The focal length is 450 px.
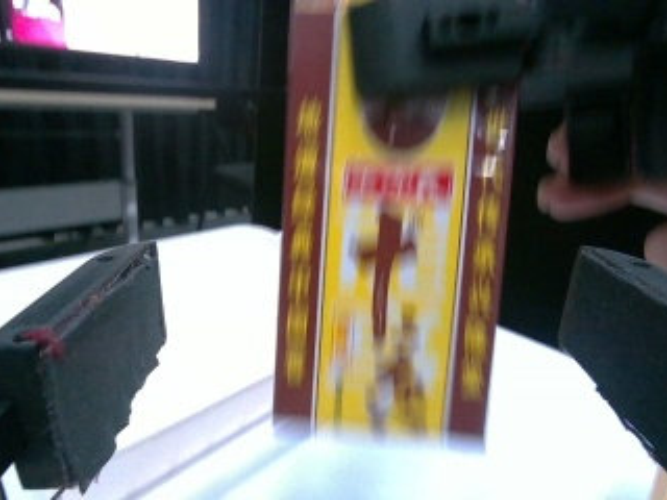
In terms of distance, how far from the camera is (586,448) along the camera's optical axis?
0.33 m

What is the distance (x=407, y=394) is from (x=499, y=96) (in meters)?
0.07

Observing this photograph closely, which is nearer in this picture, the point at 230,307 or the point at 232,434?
the point at 232,434

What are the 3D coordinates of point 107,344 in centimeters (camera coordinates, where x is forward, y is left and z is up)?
(8.2, 4.2, -1.7)

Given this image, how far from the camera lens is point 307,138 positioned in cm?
10.5

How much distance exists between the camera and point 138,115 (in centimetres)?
221.7

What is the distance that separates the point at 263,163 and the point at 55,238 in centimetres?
119.1

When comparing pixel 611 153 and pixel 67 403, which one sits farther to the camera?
pixel 611 153

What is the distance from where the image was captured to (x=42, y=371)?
2.57 inches

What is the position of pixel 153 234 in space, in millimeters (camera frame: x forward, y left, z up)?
(2440, 984, 86)

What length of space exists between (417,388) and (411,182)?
5.0 cm

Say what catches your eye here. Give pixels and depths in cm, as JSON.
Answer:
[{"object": "box", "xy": [390, 238], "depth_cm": 10.7}]

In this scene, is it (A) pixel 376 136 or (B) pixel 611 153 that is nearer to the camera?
(A) pixel 376 136

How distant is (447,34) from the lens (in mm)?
94

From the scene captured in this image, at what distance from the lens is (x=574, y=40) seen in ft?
0.27

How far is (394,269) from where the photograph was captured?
0.11 meters

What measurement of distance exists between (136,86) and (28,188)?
777mm

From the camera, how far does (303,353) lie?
0.11m
